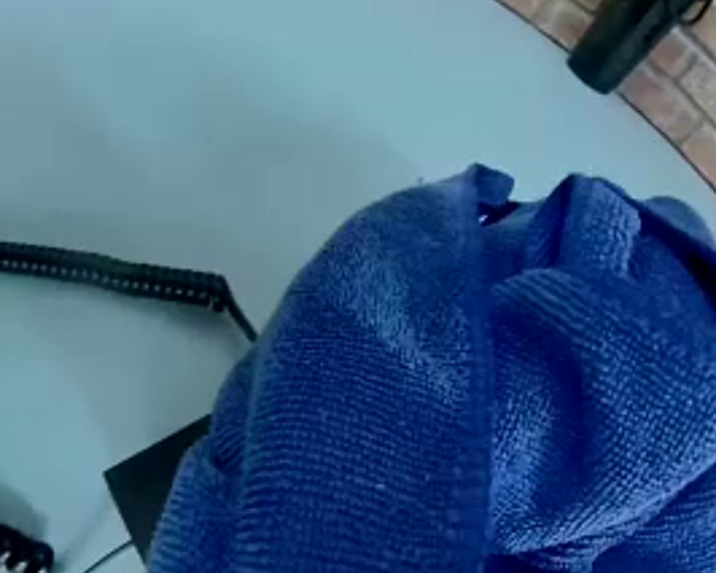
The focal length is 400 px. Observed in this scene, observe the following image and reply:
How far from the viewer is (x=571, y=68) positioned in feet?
1.476

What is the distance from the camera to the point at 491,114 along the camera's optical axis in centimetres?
32.6

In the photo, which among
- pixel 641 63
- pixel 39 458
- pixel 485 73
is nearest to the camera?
pixel 39 458

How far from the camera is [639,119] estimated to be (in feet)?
1.521

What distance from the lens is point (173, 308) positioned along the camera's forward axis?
0.166 m

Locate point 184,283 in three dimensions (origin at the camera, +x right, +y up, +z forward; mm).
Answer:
(-72, 2, 159)

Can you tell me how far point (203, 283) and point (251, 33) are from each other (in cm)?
22.9

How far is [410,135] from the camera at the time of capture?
27.4cm

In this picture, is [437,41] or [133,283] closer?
[133,283]

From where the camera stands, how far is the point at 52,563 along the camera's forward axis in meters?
0.100

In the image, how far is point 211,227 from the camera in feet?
0.627

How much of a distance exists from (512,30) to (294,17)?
29.0 cm

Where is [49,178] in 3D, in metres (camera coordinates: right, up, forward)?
(-0.157, 0.060, 0.176)

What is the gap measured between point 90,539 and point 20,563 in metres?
0.027

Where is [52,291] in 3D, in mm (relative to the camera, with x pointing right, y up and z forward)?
(-134, 1, 152)

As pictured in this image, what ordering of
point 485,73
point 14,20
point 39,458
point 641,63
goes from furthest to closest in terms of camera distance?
point 641,63
point 485,73
point 14,20
point 39,458

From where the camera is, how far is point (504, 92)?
0.355 metres

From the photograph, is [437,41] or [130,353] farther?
[437,41]

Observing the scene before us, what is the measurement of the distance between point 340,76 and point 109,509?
0.977 feet

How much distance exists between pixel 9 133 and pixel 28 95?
0.035m

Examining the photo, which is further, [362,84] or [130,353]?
[362,84]

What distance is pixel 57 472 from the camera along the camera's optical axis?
12.1 centimetres

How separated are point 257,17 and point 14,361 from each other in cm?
30.4
